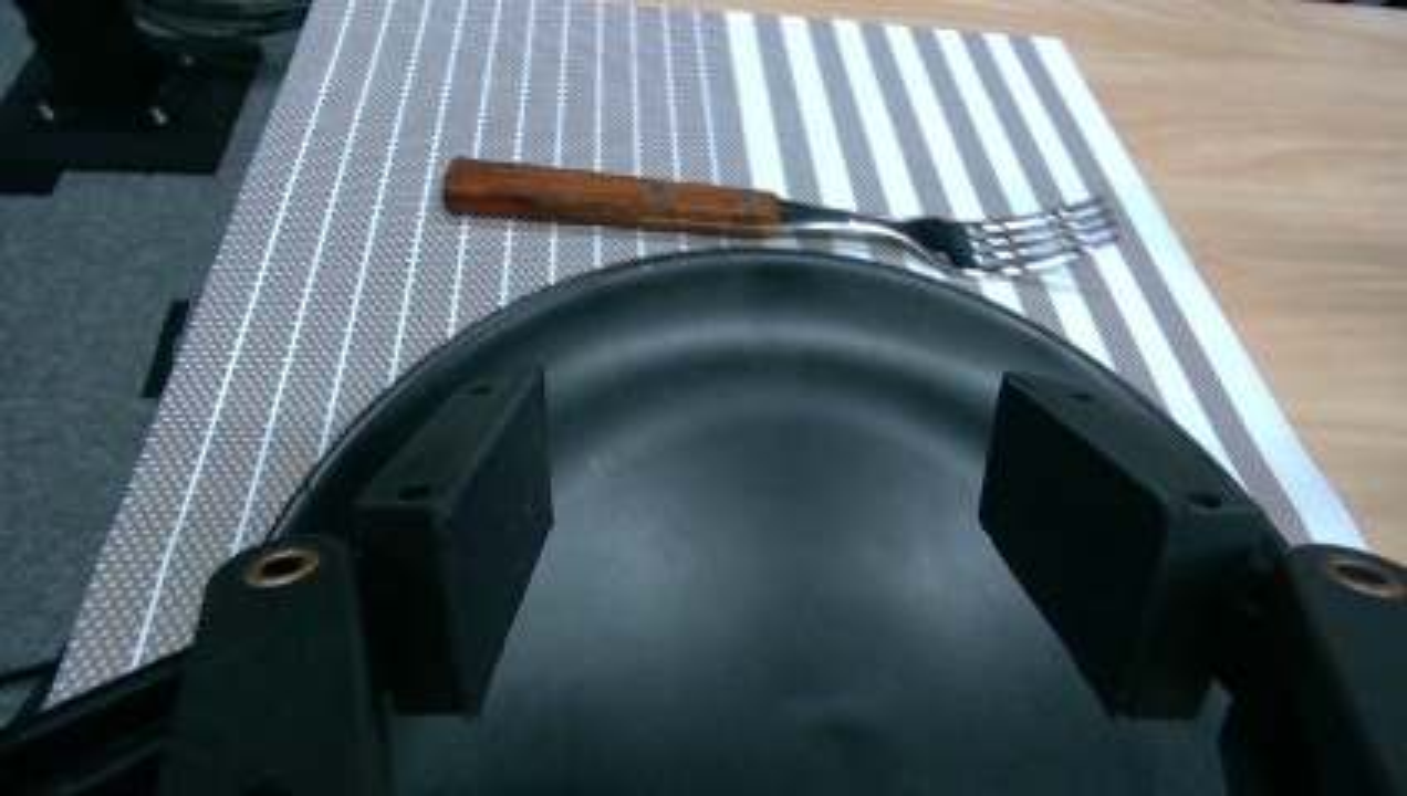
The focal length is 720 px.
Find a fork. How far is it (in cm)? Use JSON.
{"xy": [1023, 243], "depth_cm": 23.5}
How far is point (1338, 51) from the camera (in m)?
0.329
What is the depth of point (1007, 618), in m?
0.160
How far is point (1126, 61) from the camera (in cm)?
30.4
